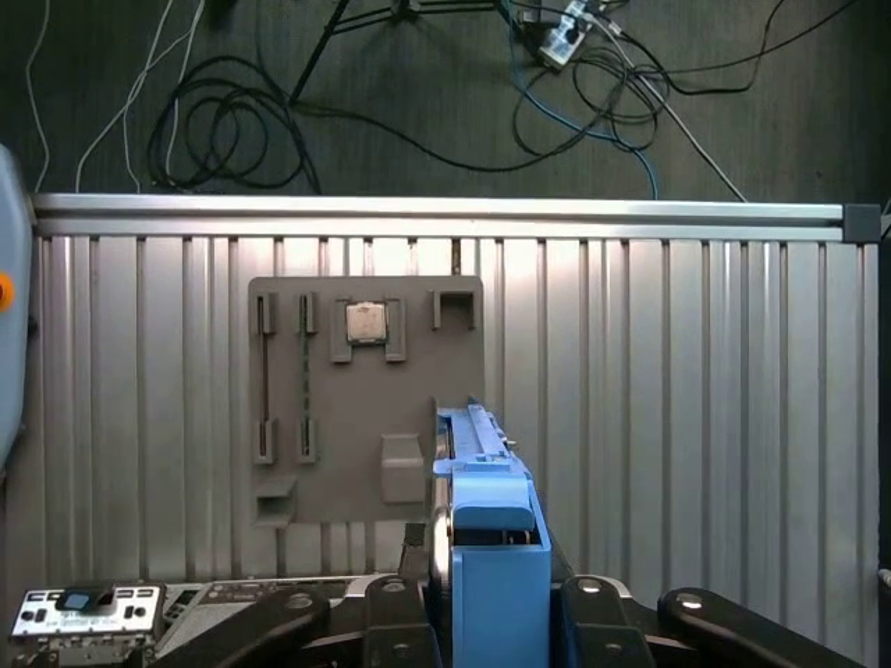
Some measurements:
I'm curious how wide the grey moulded parts tray seen at column 357, row 358 is. Give it in centimetres.
=> 18.8
